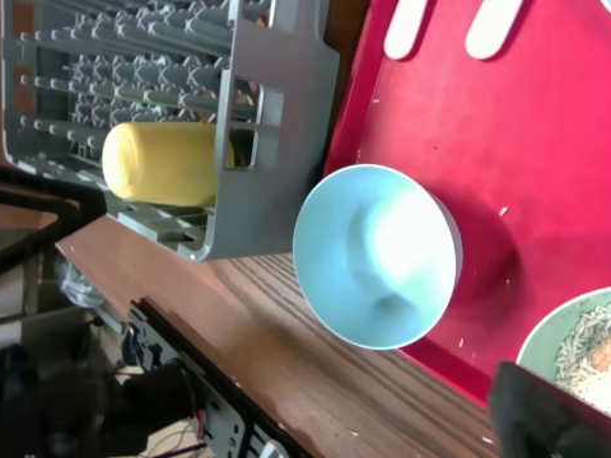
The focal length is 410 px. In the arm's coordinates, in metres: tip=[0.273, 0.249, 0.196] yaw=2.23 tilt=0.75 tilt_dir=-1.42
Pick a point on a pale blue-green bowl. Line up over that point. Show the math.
Pale blue-green bowl: at (377, 235)
Where the gripper would land: (508, 262)
Error right in the picture ≈ -0.090 m
Error up in the picture ≈ 0.010 m
Picture right, in the arm's axes = (cos(yaw), sin(yaw)) = (cos(2.23), sin(2.23)) = (-0.612, 0.790)
Picture up, in the arm's axes = (-sin(yaw), cos(yaw)) = (-0.790, -0.612)
Move = error right × picture right + error up × picture up = -0.090 × (-0.612, 0.790) + 0.010 × (-0.790, -0.612) = (0.047, -0.077) m
Target = tip + move = (0.273, 0.249) + (0.047, -0.077) = (0.320, 0.172) m
Distance to move = √(0.047² + (-0.077)²) = 0.090 m
Already lined up (within 0.02 m)? 0.090 ≥ 0.02, so no
